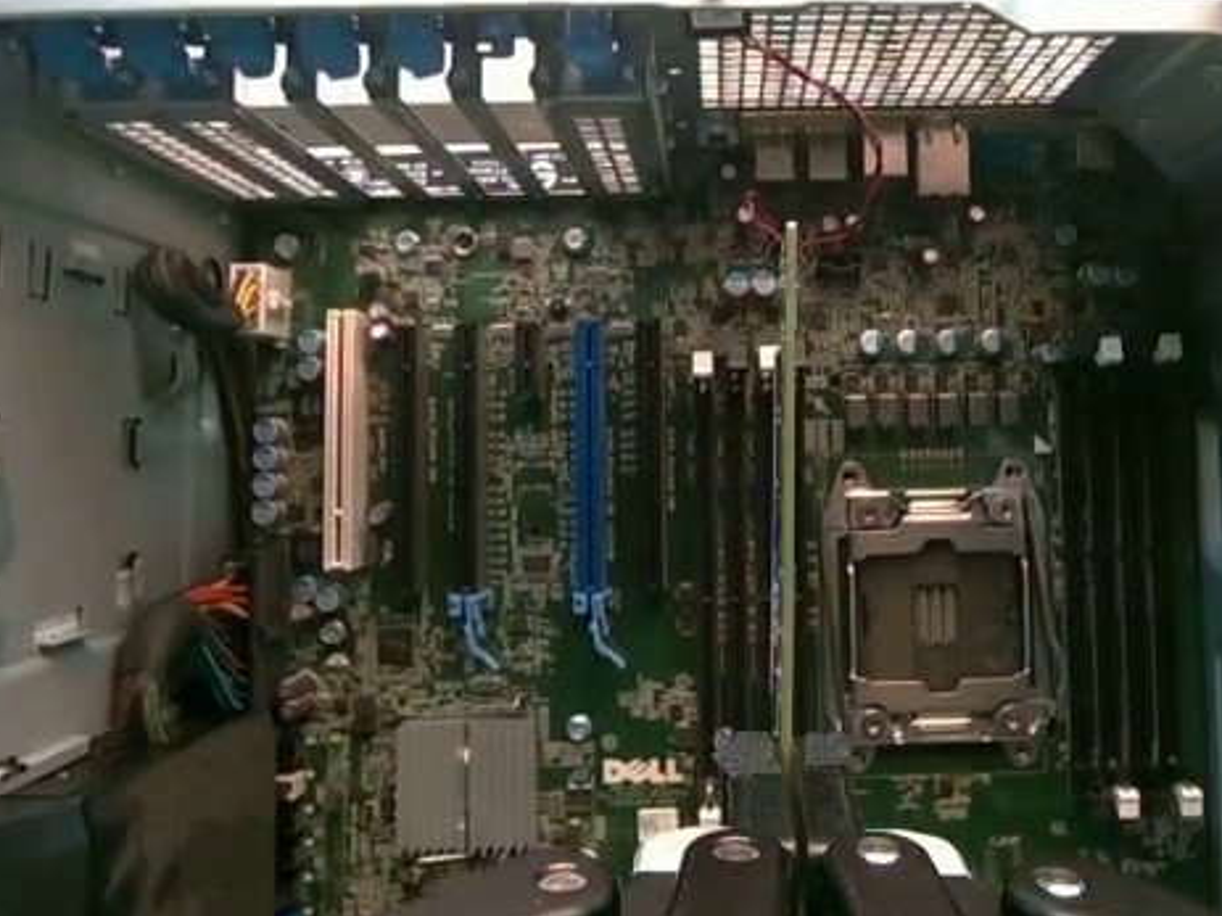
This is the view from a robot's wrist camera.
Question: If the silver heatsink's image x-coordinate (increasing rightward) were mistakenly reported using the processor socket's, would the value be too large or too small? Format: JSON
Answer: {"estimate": "too large"}

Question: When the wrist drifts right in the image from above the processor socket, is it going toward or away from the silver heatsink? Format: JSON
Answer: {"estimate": "away from"}

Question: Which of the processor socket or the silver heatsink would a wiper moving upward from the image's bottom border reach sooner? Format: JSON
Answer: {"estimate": "the silver heatsink"}

